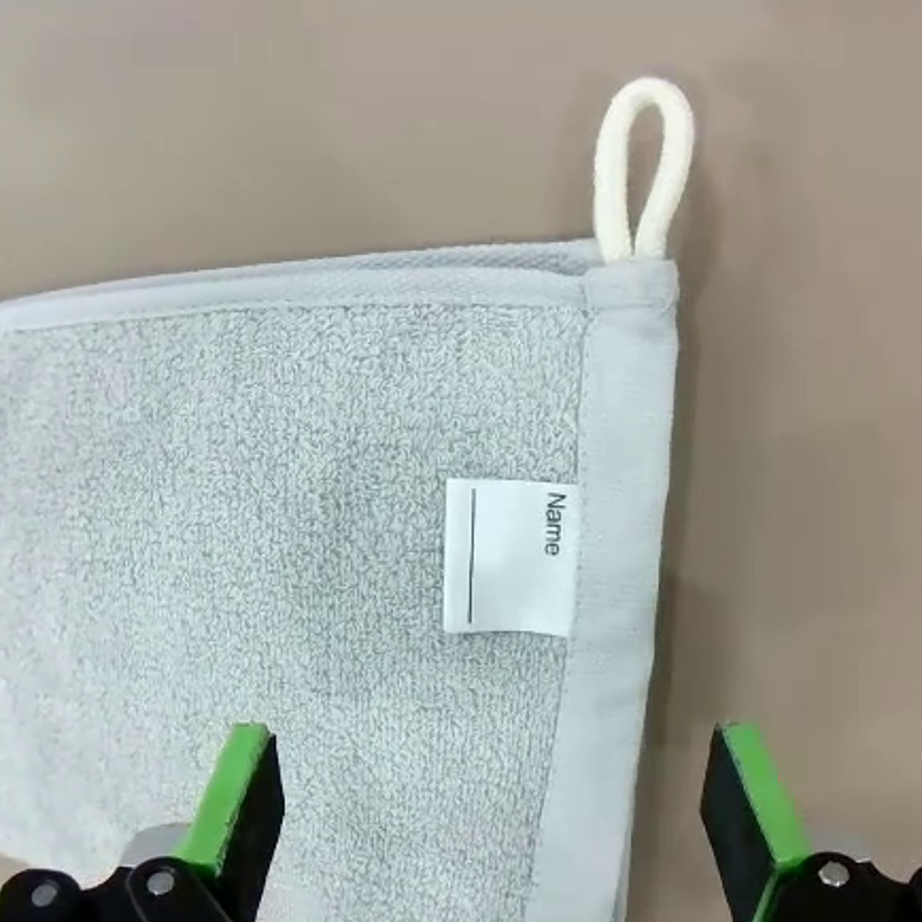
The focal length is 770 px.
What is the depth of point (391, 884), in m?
0.174
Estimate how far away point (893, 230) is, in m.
0.129
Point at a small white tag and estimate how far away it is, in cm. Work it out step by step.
Position in the image: (510, 532)
Endpoints: (509, 630), (514, 481)
Apparent span = √((514 − 509)² + (630 − 481)²) = 149 px
True span ≈ 3.1 cm
Depth = focal length × true span ÷ apparent span = 770 × 3.1 ÷ 149 = 16.0 cm
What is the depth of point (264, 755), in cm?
12.5
